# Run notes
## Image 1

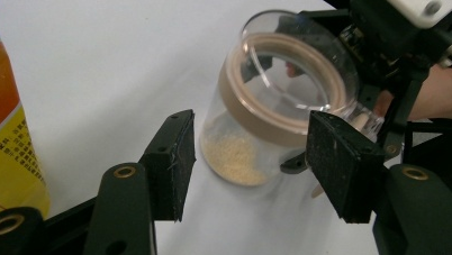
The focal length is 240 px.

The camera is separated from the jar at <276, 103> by 5.6 inches.
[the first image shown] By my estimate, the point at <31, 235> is 2.0 inches from the camera.
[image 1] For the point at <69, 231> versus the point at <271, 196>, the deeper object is the point at <271, 196>.
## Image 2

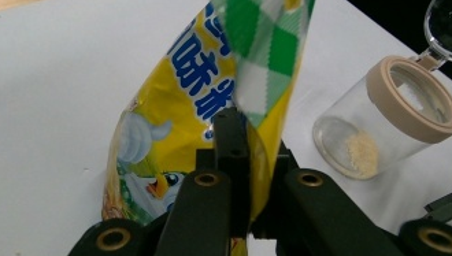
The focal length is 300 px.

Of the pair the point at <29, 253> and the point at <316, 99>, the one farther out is the point at <316, 99>.
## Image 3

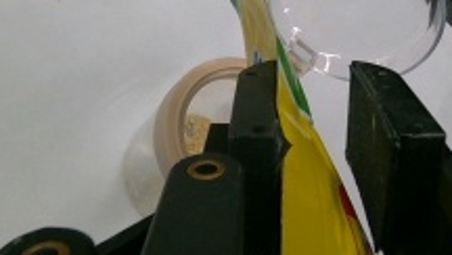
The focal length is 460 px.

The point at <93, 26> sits 11.9 inches from the camera.
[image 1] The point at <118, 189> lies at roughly 2.5 inches from the camera.
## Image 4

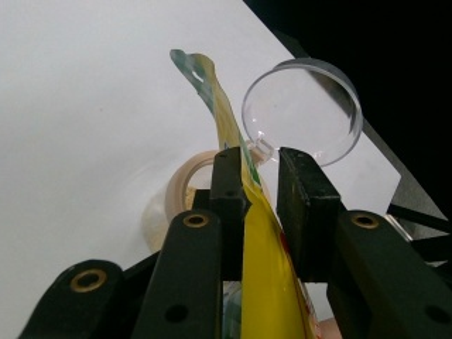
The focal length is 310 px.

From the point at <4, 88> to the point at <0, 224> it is 4.7 inches.
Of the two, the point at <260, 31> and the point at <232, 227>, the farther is the point at <260, 31>.
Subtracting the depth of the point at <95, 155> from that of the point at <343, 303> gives -8.3 inches.
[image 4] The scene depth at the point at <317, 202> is 3.0 inches.
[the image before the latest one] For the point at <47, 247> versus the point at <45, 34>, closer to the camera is the point at <47, 247>.
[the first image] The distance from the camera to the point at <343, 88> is 6.2 inches.
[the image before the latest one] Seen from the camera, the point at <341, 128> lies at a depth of 14.1 inches.
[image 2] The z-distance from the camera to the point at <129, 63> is 10.5 inches.
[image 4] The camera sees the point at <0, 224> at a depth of 9.2 inches.
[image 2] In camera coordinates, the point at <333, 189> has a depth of 2.8 inches.
